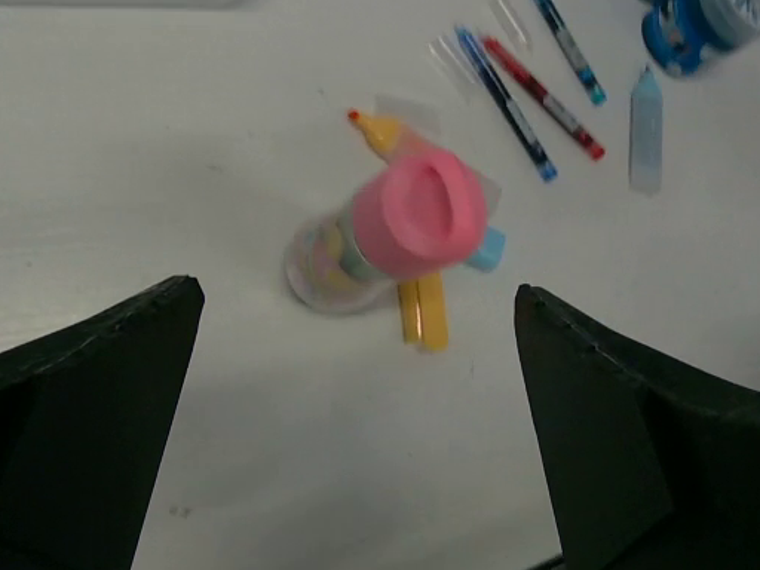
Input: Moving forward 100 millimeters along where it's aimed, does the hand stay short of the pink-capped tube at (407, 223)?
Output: Nope
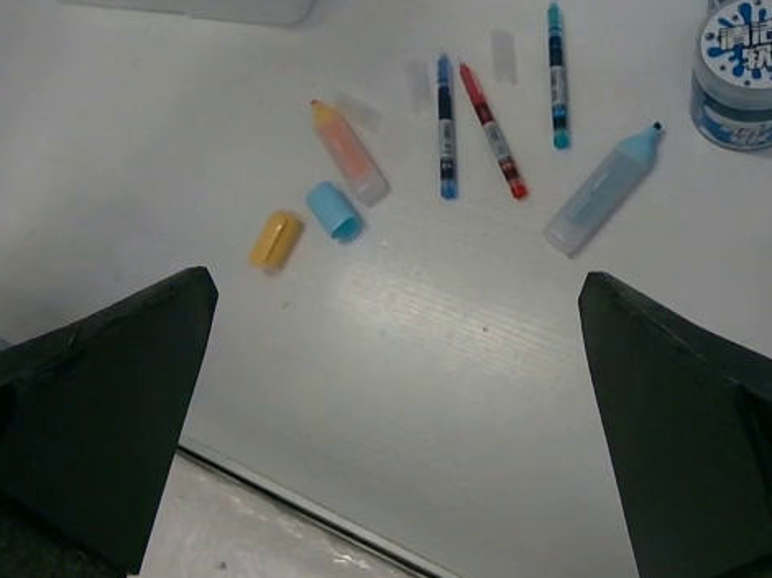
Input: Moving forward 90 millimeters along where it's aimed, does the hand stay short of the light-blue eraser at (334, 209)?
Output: Yep
